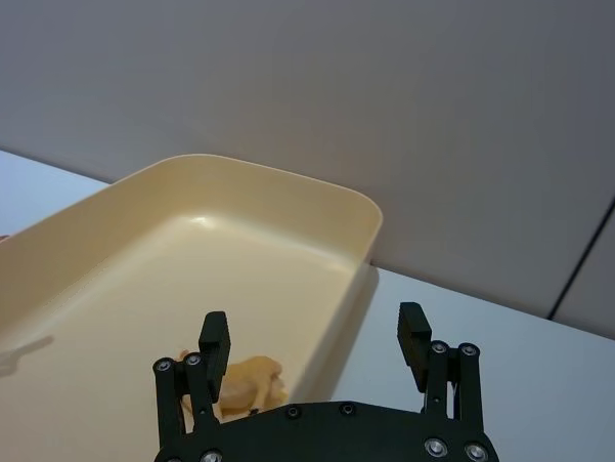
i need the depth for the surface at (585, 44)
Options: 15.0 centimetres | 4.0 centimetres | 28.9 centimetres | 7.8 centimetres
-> 28.9 centimetres
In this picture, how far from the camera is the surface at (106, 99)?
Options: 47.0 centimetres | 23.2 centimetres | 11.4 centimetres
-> 47.0 centimetres
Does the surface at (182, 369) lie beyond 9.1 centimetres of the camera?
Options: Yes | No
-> Yes
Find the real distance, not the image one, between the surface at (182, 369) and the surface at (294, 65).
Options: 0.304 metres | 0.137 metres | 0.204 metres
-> 0.304 metres
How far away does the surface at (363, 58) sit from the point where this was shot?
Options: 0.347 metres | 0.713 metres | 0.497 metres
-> 0.347 metres
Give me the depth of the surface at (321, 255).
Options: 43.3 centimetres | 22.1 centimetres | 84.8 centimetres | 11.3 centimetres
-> 43.3 centimetres
